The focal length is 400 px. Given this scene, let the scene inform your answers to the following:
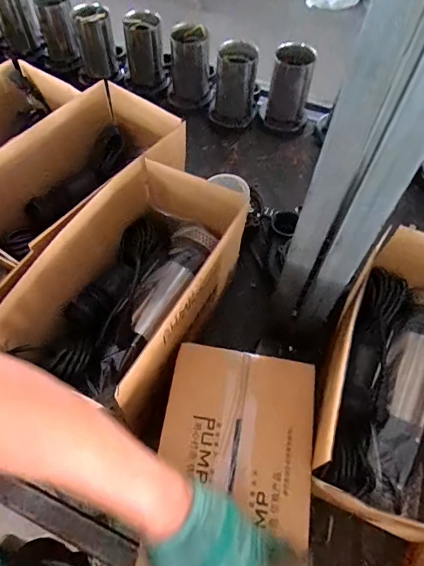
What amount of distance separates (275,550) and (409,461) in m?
0.215

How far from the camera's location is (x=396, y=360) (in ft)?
1.901

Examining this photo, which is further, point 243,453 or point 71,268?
point 71,268

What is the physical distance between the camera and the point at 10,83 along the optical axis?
2.411ft

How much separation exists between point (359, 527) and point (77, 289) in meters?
0.527

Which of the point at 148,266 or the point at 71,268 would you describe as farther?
the point at 148,266

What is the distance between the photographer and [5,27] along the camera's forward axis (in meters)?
1.121

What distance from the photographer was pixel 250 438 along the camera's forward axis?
48.4cm

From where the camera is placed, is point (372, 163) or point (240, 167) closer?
point (372, 163)

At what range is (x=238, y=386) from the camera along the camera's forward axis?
51.3 centimetres

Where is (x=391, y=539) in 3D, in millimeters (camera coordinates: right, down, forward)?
(238, 341, 530)

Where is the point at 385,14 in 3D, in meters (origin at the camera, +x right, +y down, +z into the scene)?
(0.124, -0.192, 0.290)

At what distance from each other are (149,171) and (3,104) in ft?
1.215

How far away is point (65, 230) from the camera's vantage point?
0.542m

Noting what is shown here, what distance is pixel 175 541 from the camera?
0.380 meters

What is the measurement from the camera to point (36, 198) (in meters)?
0.697

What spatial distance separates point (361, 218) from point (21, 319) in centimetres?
43.6

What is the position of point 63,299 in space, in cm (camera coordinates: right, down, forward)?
(-22.1, 2.4, 58.2)

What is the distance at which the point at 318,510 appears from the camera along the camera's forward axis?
0.567 m

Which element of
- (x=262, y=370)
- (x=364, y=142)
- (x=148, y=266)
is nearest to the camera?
(x=364, y=142)

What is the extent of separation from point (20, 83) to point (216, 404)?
69.1 cm

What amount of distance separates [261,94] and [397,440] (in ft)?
2.843

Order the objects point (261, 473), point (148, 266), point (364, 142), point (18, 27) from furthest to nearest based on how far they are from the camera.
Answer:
point (18, 27)
point (148, 266)
point (261, 473)
point (364, 142)
